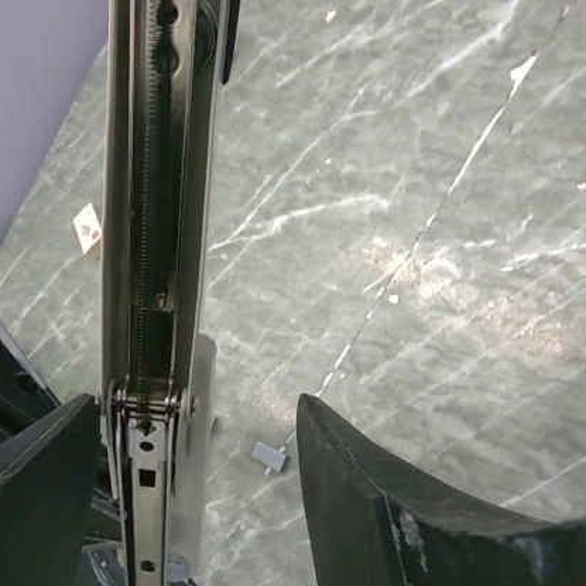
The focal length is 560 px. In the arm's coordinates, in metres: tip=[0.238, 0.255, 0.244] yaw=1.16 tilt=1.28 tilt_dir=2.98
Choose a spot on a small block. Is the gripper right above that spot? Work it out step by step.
Small block: pixel (277, 459)
Where the gripper would land: (196, 404)
Gap right in the picture ≈ -0.124 m, ignoring height (the point only appears right of the landing spot because of the viewpoint)
Gap up in the picture ≈ 0.010 m, ignoring height (the point only appears below the landing spot because of the viewpoint)
Picture right, in the arm's axes = (cos(yaw), sin(yaw)) = (cos(1.16), sin(1.16)) = (0.399, 0.917)
Picture up, in the arm's axes = (-sin(yaw), cos(yaw)) = (-0.917, 0.399)
Move = gap right × picture right + gap up × picture up = -0.124 × (0.399, 0.917) + 0.010 × (-0.917, 0.399) = (-0.059, -0.110) m
New position = tip + move = (0.238, 0.255) + (-0.059, -0.110) = (0.179, 0.145) m
Length of the move = √((-0.059)² + (-0.110)²) = 0.125 m
Lined up (within 0.02 m)? 0.125 ≥ 0.02, so no
